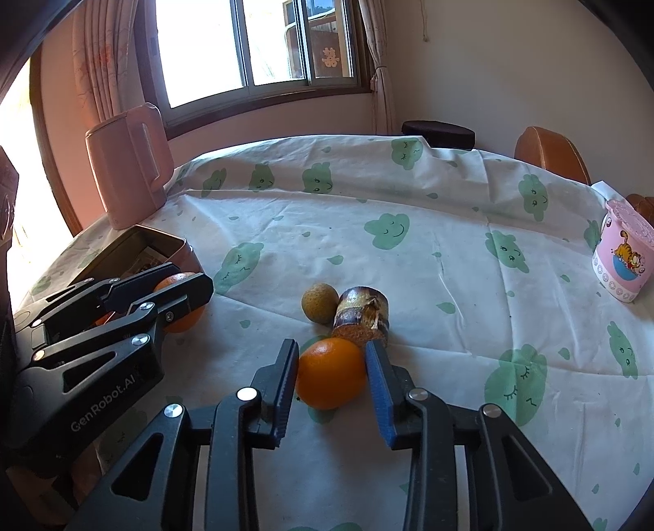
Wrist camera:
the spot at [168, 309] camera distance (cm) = 10.2
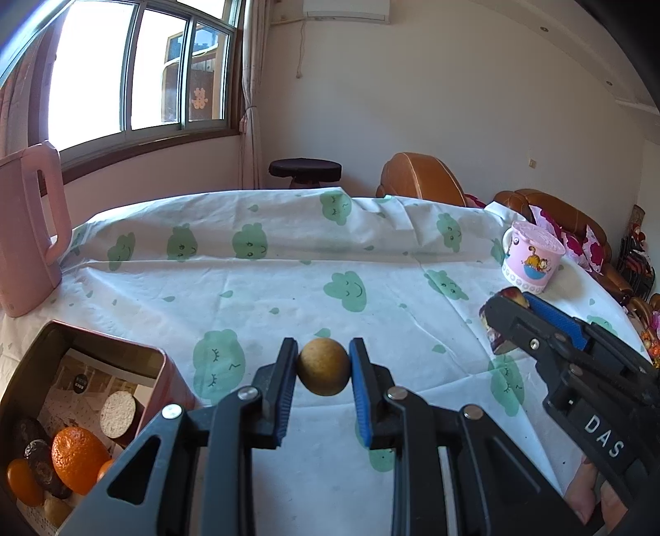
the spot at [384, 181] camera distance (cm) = 184.2
